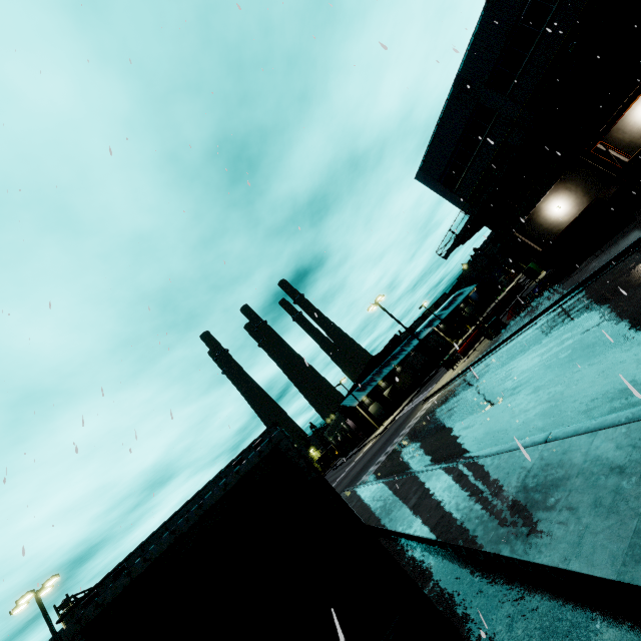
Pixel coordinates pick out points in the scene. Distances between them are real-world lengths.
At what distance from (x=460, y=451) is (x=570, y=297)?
1014 centimetres

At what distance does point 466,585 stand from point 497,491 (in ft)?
5.88

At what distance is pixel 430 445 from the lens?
15.9 meters

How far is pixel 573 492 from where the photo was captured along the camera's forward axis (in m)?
4.73

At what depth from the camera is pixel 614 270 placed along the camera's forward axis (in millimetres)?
13188

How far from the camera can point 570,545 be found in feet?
13.3

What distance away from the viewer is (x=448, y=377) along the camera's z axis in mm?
30125

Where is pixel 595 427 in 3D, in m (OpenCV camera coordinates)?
(4.69, 1.82, 5.47)

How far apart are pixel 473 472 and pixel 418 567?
268 cm

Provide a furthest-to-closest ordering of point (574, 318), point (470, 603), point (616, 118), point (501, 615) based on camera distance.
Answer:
point (616, 118)
point (574, 318)
point (470, 603)
point (501, 615)

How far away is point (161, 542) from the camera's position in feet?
10.7

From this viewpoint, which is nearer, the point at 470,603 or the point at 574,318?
the point at 470,603

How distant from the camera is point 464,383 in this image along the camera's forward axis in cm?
2200

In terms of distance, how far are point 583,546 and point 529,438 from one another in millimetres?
3580

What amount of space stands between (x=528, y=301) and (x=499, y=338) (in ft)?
14.4

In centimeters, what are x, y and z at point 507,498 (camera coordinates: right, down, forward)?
(352, 335, 605)

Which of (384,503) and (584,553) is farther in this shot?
(384,503)

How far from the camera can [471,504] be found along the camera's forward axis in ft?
23.0

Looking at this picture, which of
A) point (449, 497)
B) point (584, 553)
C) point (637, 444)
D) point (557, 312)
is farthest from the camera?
point (557, 312)

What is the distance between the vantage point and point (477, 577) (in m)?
5.83

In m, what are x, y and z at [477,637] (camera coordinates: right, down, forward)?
(2.34, 4.74, 4.79)

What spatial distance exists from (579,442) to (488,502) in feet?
7.00

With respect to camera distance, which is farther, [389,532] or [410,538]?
[389,532]
